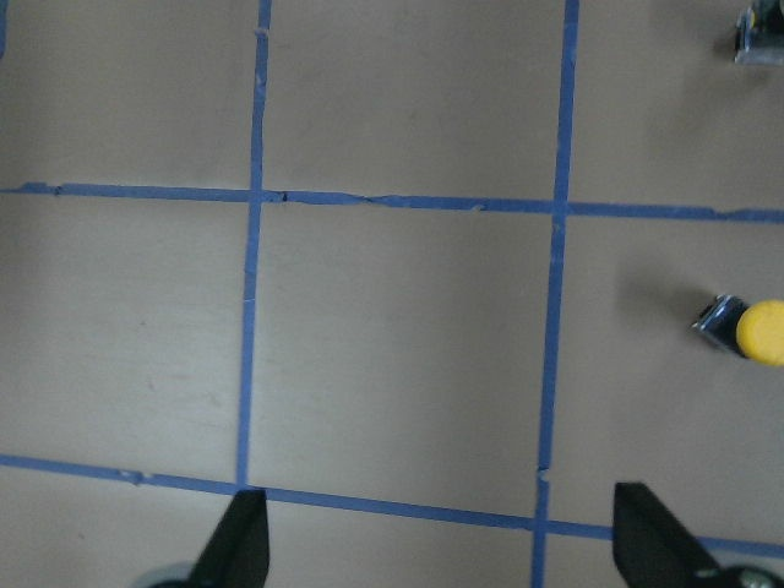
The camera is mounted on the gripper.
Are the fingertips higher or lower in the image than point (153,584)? The fingertips are higher in the image.
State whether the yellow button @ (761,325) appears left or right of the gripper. Aligning the TCP with the yellow button @ (761,325) requires a shift to the right.
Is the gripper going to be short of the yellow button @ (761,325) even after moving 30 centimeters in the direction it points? nope
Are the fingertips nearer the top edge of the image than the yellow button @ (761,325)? Nope.
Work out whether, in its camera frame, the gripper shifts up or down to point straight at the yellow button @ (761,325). Seen from the hand camera, aiming at the yellow button @ (761,325) calls for a shift up.
